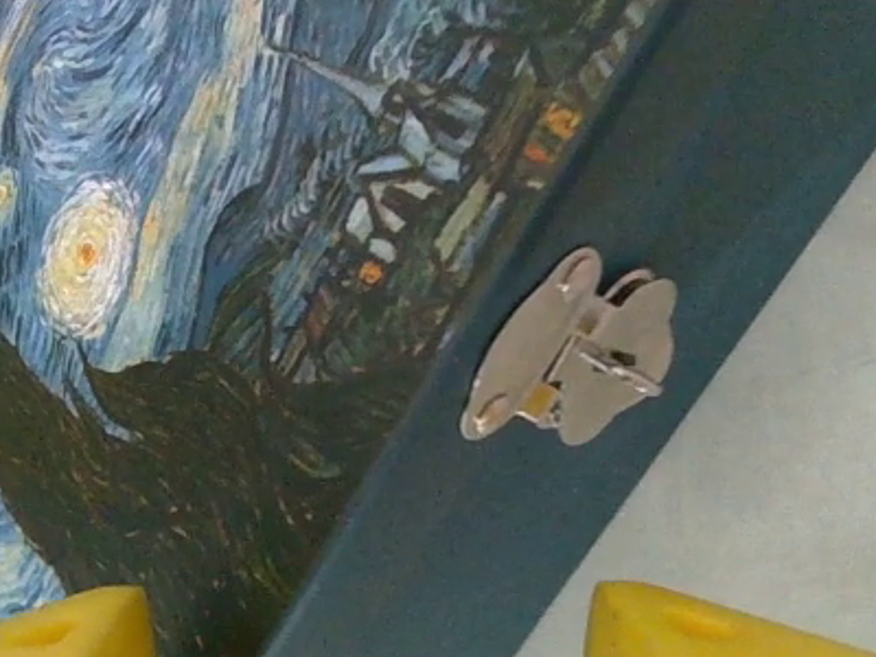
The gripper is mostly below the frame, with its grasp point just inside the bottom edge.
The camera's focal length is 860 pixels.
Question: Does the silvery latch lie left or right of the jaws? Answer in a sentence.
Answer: Horizontally, the silvery latch is offset from the gripper to the right.

